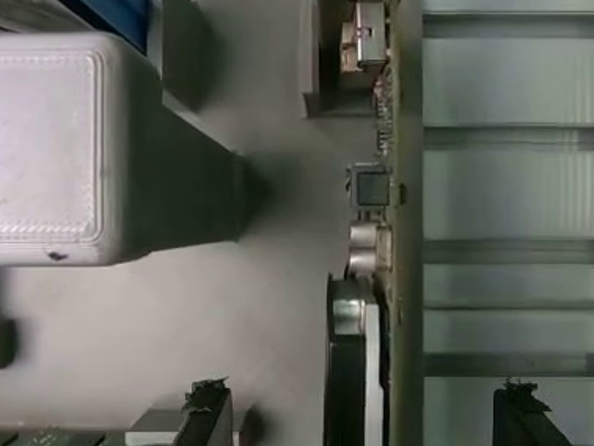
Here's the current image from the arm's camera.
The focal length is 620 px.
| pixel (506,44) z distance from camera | 0.212 m. |
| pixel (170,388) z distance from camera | 0.218 m. |
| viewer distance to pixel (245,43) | 0.215 m. |
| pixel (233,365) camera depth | 0.217 m. |
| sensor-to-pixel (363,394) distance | 0.136 m. |
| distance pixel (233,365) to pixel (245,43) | 0.112 m. |
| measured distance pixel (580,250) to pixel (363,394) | 0.116 m. |
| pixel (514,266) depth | 0.213 m. |
